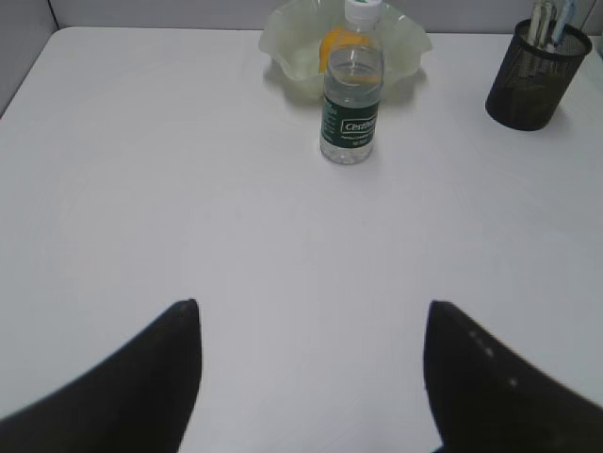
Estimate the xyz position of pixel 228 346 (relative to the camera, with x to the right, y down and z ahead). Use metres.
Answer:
(-0.056, 0.106, 0.359)

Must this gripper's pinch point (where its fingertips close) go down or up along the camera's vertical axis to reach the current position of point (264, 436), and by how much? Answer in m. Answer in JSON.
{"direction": "down", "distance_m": 0.119}

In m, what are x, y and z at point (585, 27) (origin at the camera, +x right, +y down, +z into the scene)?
(0.439, -0.279, 0.721)

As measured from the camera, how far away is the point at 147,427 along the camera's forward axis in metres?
0.086

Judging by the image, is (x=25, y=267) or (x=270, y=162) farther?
(x=270, y=162)

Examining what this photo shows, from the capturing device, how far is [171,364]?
3.85 inches

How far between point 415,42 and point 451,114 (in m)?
0.109

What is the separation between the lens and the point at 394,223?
0.451m

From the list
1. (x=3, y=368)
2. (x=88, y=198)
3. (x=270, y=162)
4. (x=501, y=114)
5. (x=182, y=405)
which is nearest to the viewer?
(x=182, y=405)

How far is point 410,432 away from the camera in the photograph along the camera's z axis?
0.324 m

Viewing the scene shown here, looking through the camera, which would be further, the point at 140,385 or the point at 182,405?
the point at 182,405

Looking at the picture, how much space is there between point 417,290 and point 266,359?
143mm

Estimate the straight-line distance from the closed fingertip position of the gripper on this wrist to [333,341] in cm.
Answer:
25.7

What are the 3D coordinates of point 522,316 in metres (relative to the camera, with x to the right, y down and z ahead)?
(0.184, 0.090, 0.389)

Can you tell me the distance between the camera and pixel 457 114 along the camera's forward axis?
22.61 inches

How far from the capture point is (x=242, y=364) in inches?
13.79

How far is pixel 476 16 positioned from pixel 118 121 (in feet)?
1.743

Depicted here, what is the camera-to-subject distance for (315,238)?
434 mm

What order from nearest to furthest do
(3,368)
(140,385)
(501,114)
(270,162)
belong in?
(140,385), (3,368), (270,162), (501,114)

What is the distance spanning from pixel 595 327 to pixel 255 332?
280mm

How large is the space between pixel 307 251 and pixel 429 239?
11.7cm

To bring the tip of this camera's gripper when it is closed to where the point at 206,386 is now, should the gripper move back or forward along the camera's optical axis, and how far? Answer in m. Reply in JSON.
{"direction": "forward", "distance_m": 0.218}

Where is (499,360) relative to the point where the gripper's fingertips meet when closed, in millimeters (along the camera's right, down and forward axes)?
(34, -7, -32)

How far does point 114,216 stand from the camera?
441mm

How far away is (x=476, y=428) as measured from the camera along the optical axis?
8.9cm

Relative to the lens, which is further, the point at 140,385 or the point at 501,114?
the point at 501,114

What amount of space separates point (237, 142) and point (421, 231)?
22.4cm
